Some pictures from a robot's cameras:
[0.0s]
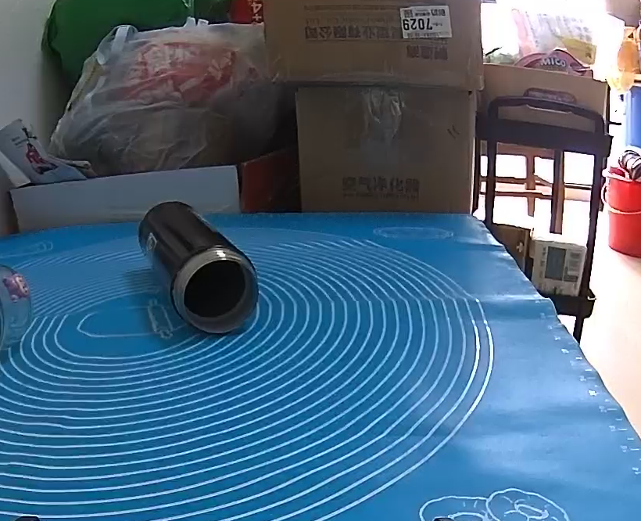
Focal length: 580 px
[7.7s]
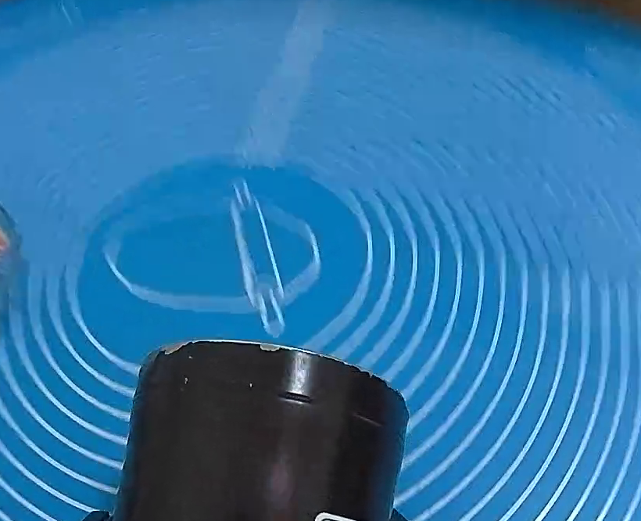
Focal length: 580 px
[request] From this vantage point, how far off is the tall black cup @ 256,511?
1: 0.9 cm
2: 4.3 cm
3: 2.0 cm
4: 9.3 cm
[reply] 4: 9.3 cm
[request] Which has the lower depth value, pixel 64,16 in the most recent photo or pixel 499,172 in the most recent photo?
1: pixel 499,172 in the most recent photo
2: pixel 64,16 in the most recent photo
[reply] 1: pixel 499,172 in the most recent photo
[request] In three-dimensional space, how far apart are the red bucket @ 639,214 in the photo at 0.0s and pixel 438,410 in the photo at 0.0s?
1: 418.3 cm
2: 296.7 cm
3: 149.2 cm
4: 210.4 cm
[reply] 4: 210.4 cm
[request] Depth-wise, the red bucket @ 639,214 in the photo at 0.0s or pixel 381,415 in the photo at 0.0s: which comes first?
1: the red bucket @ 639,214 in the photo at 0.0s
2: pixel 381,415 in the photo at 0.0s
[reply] 2: pixel 381,415 in the photo at 0.0s
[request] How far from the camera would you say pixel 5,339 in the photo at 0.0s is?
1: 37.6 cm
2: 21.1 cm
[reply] 1: 37.6 cm
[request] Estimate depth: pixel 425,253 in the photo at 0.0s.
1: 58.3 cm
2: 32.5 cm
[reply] 1: 58.3 cm
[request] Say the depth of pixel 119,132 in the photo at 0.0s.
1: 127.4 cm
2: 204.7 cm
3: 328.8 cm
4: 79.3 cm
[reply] 4: 79.3 cm
